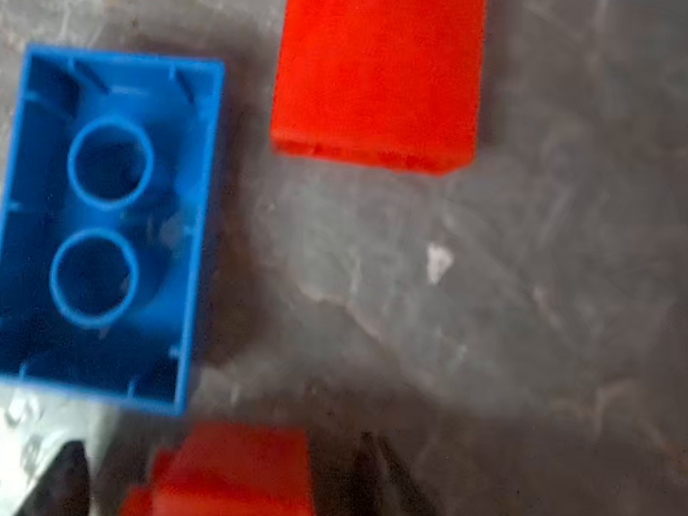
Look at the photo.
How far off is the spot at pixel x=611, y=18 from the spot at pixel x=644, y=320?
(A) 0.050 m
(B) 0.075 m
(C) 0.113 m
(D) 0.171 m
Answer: A
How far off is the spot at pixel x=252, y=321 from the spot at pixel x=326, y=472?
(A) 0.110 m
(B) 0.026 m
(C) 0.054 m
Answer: B
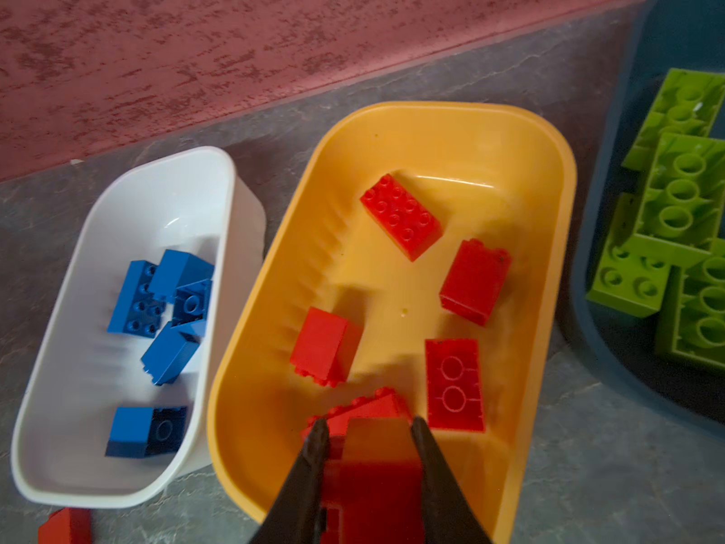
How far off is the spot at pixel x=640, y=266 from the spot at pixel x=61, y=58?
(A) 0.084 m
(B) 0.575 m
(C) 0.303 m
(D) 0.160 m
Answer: B
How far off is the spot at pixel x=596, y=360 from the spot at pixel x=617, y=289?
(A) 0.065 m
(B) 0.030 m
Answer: A
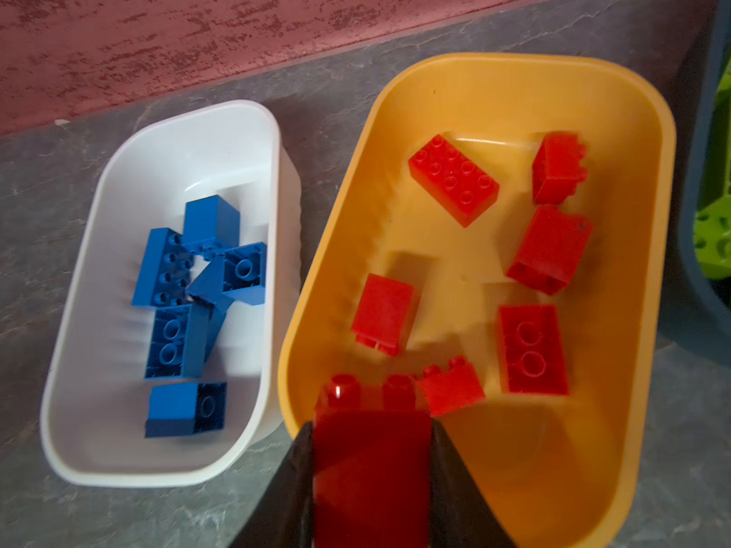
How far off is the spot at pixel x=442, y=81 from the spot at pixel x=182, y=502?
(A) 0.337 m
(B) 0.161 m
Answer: A
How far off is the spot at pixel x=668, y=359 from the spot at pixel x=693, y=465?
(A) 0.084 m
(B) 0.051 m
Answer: B
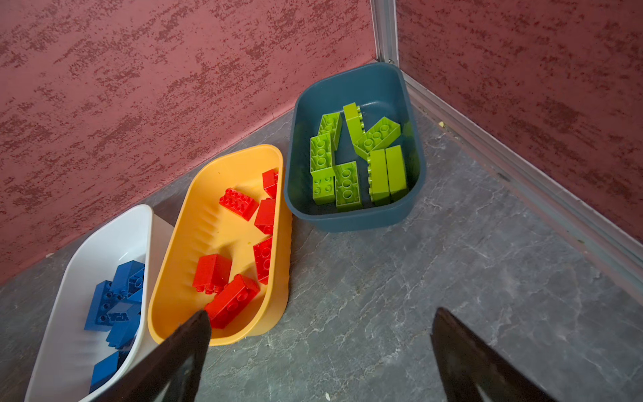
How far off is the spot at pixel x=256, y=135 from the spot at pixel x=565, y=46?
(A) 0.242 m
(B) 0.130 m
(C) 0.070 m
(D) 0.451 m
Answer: D
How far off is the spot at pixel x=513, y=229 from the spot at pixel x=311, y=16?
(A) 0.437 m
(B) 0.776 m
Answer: A
